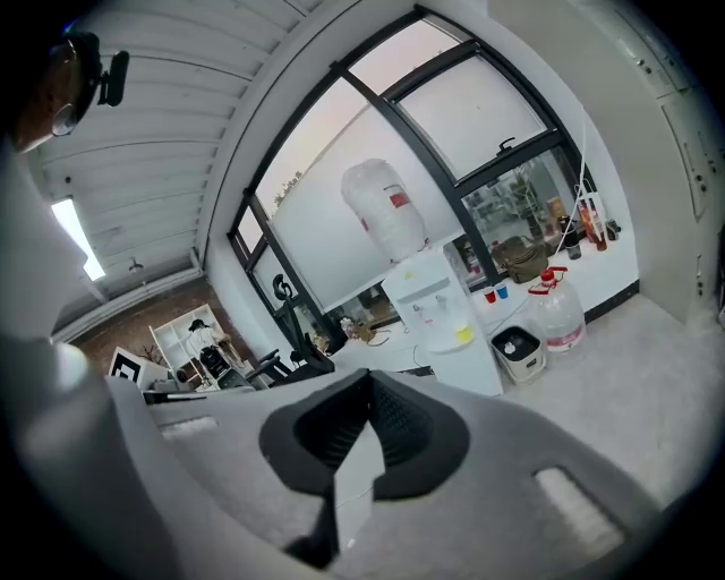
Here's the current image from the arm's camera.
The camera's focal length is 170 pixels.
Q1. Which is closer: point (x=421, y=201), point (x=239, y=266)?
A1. The nearer one is point (x=421, y=201).

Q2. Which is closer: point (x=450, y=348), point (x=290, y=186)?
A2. The nearer one is point (x=450, y=348).

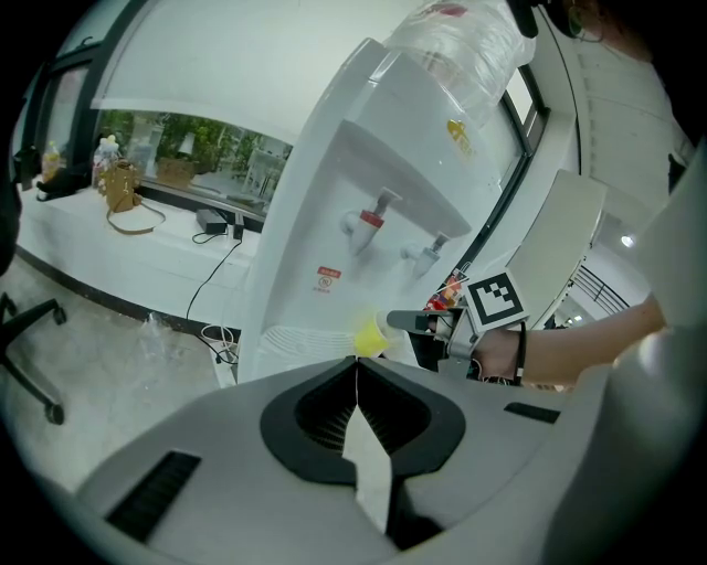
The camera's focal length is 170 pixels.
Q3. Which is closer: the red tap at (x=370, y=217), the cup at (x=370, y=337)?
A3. The nearer one is the red tap.

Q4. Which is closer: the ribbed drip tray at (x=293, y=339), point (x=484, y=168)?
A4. The nearer one is point (x=484, y=168).

